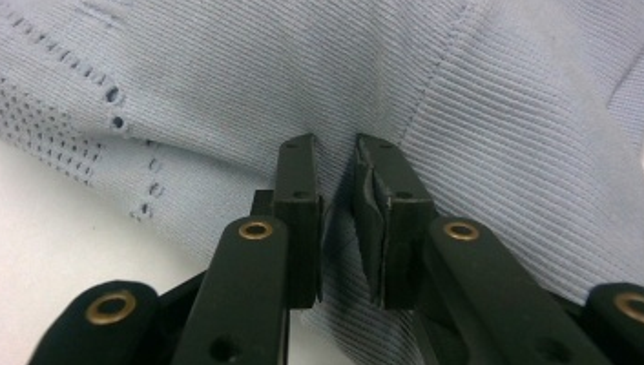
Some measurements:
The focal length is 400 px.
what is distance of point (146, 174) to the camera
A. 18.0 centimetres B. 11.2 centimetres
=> B
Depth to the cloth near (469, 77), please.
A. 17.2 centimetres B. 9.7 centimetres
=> B
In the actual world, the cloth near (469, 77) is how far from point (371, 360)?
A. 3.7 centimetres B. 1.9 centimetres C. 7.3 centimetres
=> C
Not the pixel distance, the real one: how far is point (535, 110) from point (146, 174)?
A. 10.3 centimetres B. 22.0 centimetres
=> A
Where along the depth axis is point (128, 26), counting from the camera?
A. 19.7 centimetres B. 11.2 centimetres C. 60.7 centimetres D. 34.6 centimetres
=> B
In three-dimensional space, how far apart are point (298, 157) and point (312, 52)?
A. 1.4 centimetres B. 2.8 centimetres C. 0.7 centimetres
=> B
